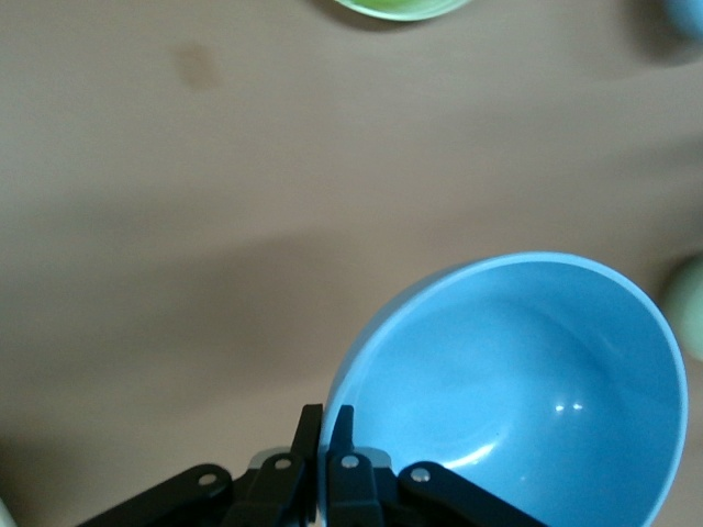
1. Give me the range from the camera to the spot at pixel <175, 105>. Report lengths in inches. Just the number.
12.8
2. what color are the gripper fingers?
Black
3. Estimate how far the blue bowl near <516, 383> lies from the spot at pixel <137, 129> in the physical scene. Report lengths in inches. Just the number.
12.5
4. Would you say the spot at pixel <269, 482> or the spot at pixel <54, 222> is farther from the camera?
spot at pixel <54, 222>
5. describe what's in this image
A black gripper is at the rim of a blue bowl over a beige surface, with parts of green and blue objects at the photo's edges.
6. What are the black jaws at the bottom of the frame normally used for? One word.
Gripping
